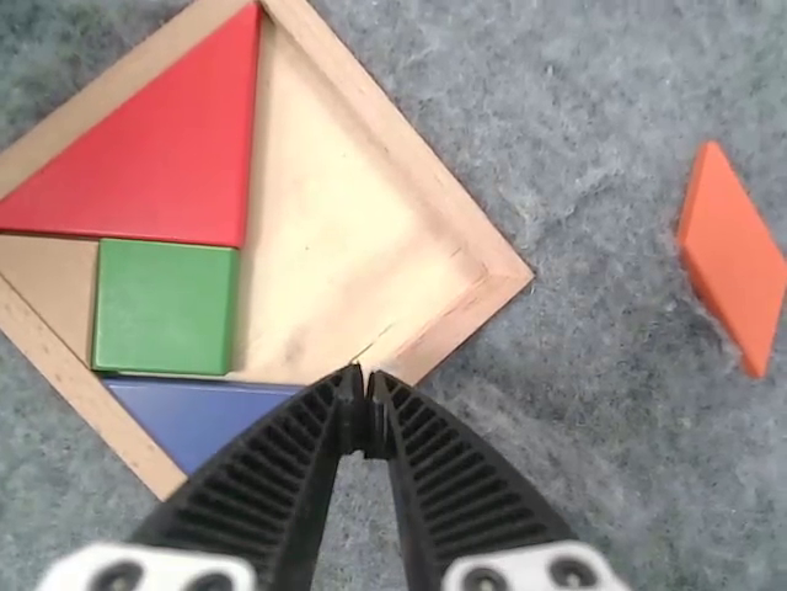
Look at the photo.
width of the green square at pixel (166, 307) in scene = 3.7 cm
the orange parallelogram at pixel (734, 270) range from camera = 17.5 cm
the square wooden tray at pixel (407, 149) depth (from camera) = 16.9 cm
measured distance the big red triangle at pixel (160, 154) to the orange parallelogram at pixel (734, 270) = 17.6 cm
